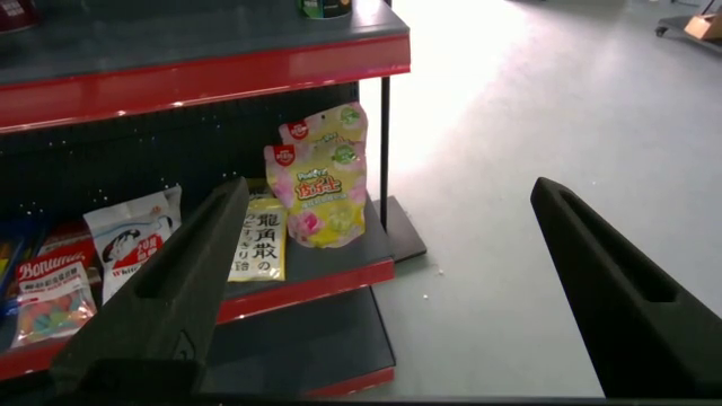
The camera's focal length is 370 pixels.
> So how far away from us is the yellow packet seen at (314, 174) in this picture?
about 25 in
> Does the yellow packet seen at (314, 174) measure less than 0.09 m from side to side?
no
